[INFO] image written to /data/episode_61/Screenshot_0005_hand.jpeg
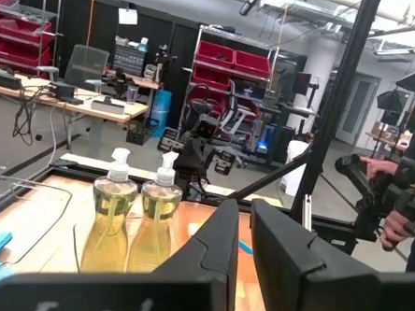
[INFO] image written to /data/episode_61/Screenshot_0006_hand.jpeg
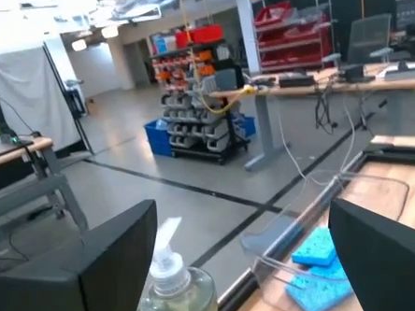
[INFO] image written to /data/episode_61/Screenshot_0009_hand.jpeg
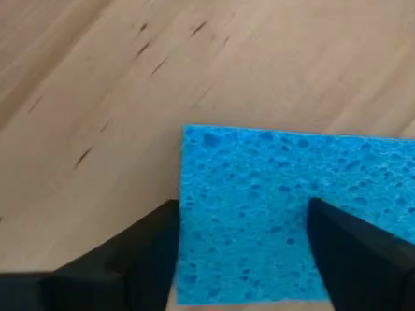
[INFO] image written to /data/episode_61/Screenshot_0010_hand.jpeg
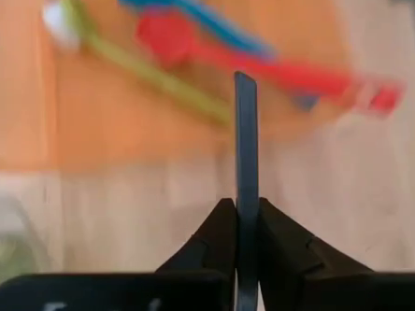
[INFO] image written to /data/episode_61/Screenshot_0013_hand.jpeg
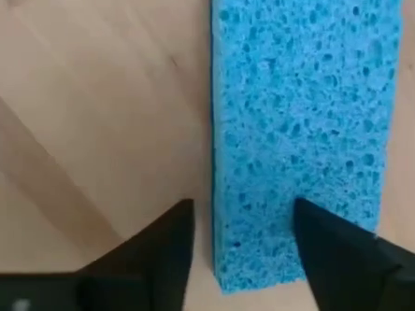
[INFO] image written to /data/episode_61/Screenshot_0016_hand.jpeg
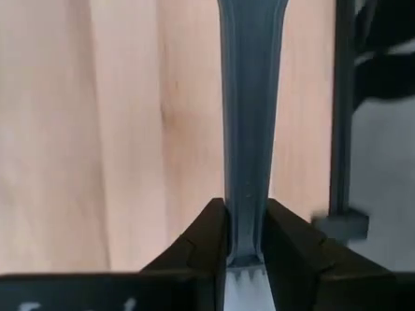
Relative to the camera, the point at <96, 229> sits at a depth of twenty-four centimetres.
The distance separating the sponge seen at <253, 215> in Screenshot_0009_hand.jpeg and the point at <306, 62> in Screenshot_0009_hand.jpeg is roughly six centimetres.
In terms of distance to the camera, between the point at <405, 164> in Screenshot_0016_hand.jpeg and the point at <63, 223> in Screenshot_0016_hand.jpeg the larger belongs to the point at <405, 164> in Screenshot_0016_hand.jpeg.
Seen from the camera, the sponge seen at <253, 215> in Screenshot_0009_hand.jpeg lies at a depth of ten centimetres.
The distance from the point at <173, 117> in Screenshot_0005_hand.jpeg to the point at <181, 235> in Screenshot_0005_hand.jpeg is four hundred seventeen centimetres.
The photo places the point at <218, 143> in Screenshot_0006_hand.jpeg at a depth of three hundred twenty-one centimetres.
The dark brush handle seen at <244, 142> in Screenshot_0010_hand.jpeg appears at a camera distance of nine centimetres.
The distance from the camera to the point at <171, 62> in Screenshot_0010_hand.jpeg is twenty-five centimetres.
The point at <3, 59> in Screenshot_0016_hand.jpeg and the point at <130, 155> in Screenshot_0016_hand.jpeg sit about ten centimetres from each other.
